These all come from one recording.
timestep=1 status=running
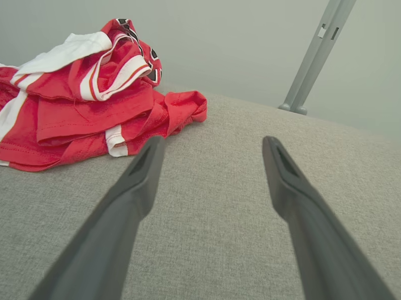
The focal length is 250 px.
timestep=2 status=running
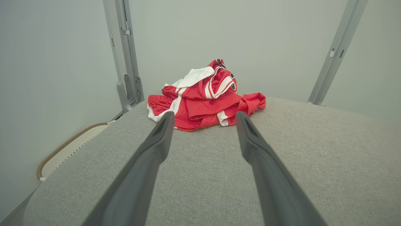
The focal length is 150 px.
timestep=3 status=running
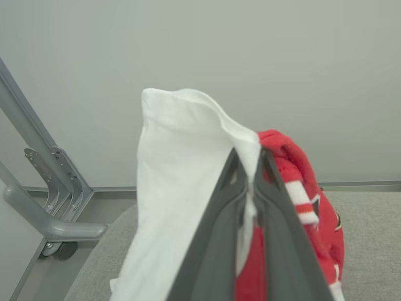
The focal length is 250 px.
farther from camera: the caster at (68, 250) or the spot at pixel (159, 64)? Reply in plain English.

Looking at the caster at (68, 250) and the spot at pixel (159, 64), the one further back is the caster at (68, 250).

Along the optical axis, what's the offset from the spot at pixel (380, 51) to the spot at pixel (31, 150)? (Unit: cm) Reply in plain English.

Seen from the camera, the spot at pixel (31, 150) lies further off than the spot at pixel (380, 51) by about 29.4 cm.

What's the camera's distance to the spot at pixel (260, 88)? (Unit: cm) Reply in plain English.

The camera sees the spot at pixel (260, 88) at a depth of 45.8 cm.

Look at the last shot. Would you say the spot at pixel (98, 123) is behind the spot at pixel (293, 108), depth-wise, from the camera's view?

yes

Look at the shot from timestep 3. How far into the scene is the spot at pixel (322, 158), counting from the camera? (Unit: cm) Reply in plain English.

The spot at pixel (322, 158) lies at roughly 55.3 cm from the camera.

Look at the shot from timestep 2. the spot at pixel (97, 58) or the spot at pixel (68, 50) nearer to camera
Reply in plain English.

Between the spot at pixel (68, 50) and the spot at pixel (97, 58), the nearer to the camera turns out to be the spot at pixel (68, 50).

